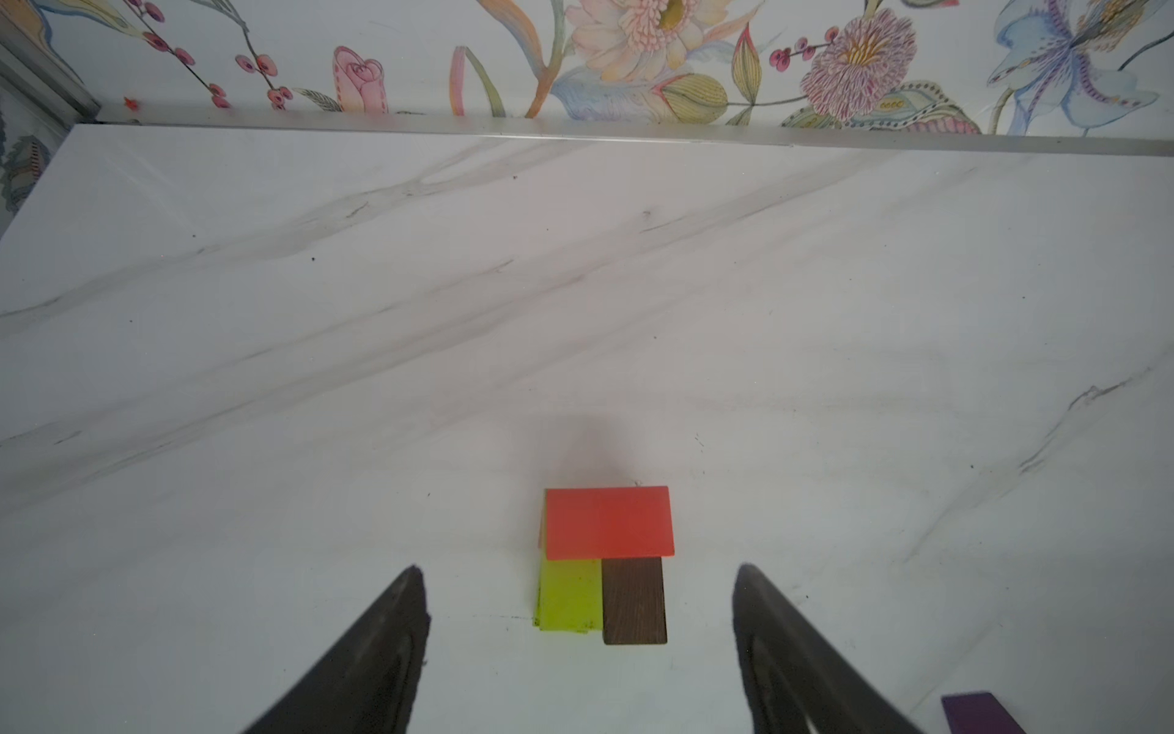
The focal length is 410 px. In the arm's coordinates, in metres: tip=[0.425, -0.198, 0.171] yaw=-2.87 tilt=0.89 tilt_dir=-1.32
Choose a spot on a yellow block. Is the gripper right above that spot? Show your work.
Yellow block: at (568, 579)
Where the gripper would land: (571, 574)
Error right in the picture ~ -0.001 m
Error up in the picture ~ -0.002 m
Picture right, in the arm's axes = (cos(yaw), sin(yaw)) = (cos(-2.87), sin(-2.87)) = (-0.963, -0.268)
Picture up, in the arm's axes = (-sin(yaw), cos(yaw)) = (0.268, -0.963)
Move = error right * picture right + error up * picture up = -0.001 * (-0.963, -0.268) + (-0.002) * (0.268, -0.963) = (0.000, 0.002) m
Target = tip + move = (0.425, -0.198) + (0.000, 0.002) = (0.425, -0.196) m
Distance to move = sqrt(0.000**2 + 0.002**2) = 0.002 m
Lined up (within 0.02 m)? 0.002 < 0.02, so yes
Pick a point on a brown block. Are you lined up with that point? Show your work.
Brown block: at (633, 577)
Where the gripper would land: (571, 574)
Error right in the picture ~ 0.031 m
Error up in the picture ~ -0.001 m
Picture right, in the arm's axes = (cos(yaw), sin(yaw)) = (cos(-2.87), sin(-2.87)) = (-0.963, -0.268)
Picture up, in the arm's axes = (-sin(yaw), cos(yaw)) = (0.268, -0.963)
Move = error right * picture right + error up * picture up = 0.031 * (-0.963, -0.268) + (-0.001) * (0.268, -0.963) = (-0.030, -0.007) m
Target = tip + move = (0.425, -0.198) + (-0.030, -0.007) = (0.395, -0.205) m
Distance to move = sqrt((-0.030)**2 + (-0.007)**2) = 0.031 m
Lined up (within 0.02 m)? 0.031 >= 0.02, so no
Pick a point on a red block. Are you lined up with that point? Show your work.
Red block: at (617, 521)
Where the gripper would land: (571, 574)
Error right in the picture ~ 0.021 m
Error up in the picture ~ 0.021 m
Picture right, in the arm's axes = (cos(yaw), sin(yaw)) = (cos(-2.87), sin(-2.87)) = (-0.963, -0.268)
Picture up, in the arm's axes = (-sin(yaw), cos(yaw)) = (0.268, -0.963)
Move = error right * picture right + error up * picture up = 0.021 * (-0.963, -0.268) + 0.021 * (0.268, -0.963) = (-0.015, -0.026) m
Target = tip + move = (0.425, -0.198) + (-0.015, -0.026) = (0.410, -0.224) m
Distance to move = sqrt((-0.015)**2 + (-0.026)**2) = 0.030 m
Lined up (within 0.02 m)? 0.030 >= 0.02, so no
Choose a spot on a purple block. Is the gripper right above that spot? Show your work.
Purple block: at (972, 707)
Where the gripper would land: (571, 574)
Error right in the picture ~ 0.213 m
Error up in the picture ~ -0.062 m
Picture right, in the arm's axes = (cos(yaw), sin(yaw)) = (cos(-2.87), sin(-2.87)) = (-0.963, -0.268)
Picture up, in the arm's axes = (-sin(yaw), cos(yaw)) = (0.268, -0.963)
Move = error right * picture right + error up * picture up = 0.213 * (-0.963, -0.268) + (-0.062) * (0.268, -0.963) = (-0.222, 0.003) m
Target = tip + move = (0.425, -0.198) + (-0.222, 0.003) = (0.203, -0.195) m
Distance to move = sqrt((-0.222)**2 + 0.003**2) = 0.222 m
Lined up (within 0.02 m)? 0.222 >= 0.02, so no
